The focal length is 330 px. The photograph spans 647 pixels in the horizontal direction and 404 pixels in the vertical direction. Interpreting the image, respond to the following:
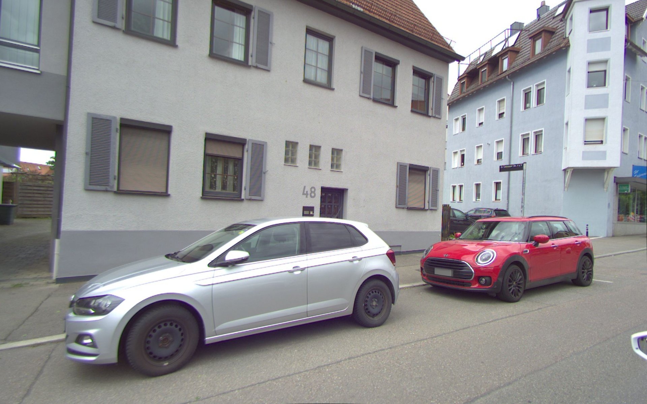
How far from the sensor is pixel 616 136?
20.2 m

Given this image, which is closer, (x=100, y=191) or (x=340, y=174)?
(x=100, y=191)

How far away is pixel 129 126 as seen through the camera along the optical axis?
6.81 m

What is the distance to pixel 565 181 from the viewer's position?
20072mm

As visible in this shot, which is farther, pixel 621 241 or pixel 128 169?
pixel 621 241

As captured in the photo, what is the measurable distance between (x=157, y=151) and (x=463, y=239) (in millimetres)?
6539

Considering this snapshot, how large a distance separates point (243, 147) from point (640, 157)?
27390 millimetres

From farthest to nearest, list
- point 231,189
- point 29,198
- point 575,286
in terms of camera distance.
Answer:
point 29,198
point 231,189
point 575,286

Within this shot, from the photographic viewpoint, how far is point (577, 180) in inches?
783

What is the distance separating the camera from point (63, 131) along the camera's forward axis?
242 inches

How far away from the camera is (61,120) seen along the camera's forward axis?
21.1 feet

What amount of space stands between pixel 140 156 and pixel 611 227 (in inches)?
981

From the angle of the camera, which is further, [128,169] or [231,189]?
[231,189]

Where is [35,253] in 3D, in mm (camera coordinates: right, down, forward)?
(-7486, 1222, 8556)

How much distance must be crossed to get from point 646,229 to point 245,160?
2819 centimetres

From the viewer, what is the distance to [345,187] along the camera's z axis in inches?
381

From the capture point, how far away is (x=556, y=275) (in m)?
6.62

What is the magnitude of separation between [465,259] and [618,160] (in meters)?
21.8

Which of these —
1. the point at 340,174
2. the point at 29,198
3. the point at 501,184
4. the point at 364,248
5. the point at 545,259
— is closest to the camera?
the point at 364,248

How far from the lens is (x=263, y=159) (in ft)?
27.1

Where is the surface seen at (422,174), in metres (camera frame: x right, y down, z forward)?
(3.34, -0.98, 11.53)

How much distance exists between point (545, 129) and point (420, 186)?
50.2 feet

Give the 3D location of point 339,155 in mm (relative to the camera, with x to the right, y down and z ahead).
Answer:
(396, -1369, 9581)
